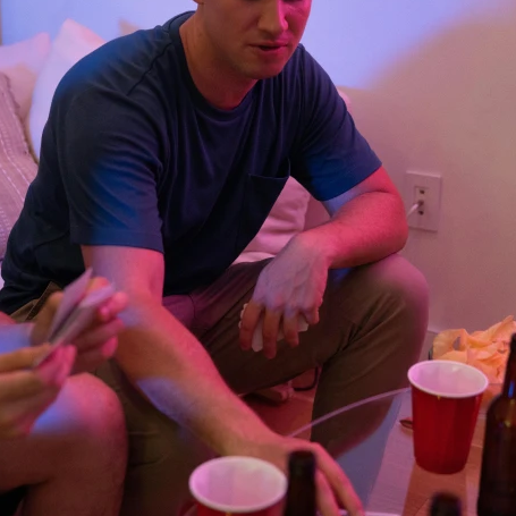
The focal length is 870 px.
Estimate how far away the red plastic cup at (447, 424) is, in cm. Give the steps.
Opposite edges: (446, 360), (446, 475)
Actual size ≈ 13.4 cm
Apparent size = 475 - 360 = 115 px
Depth = focal length × actual size / apparent size = 870 × 13.4 / 115 = 101.4 cm
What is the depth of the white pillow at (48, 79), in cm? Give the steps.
Opposite edges: (95, 33), (31, 146)
Actual size ≈ 35.5 cm
Apparent size = √((95 - 31)² + (146 - 33)²) = 130 px
Depth = focal length × actual size / apparent size = 870 × 35.5 / 130 = 237.6 cm
